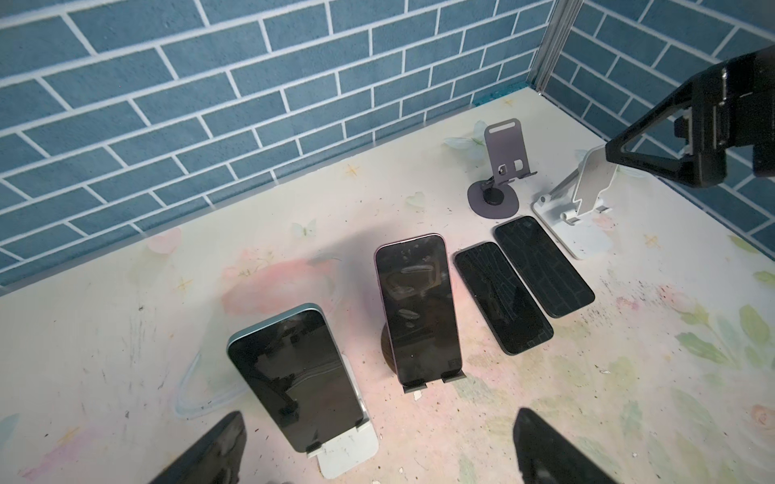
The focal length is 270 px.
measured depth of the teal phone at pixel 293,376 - 0.214 m
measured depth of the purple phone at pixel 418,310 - 0.268 m
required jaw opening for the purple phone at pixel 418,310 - 0.068 m
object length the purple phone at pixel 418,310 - 0.144 m
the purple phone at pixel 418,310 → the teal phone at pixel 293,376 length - 0.125 m
